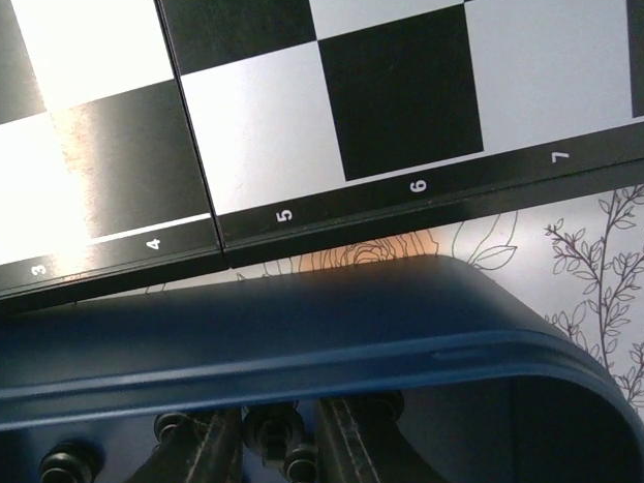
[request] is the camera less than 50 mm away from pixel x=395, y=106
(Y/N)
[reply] N
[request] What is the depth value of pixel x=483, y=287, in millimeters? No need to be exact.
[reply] 100 mm
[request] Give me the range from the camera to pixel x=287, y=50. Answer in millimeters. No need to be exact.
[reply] 98 mm
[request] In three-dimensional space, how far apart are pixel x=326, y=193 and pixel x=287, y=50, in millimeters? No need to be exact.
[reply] 33 mm
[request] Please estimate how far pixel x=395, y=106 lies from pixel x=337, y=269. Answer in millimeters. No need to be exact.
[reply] 45 mm
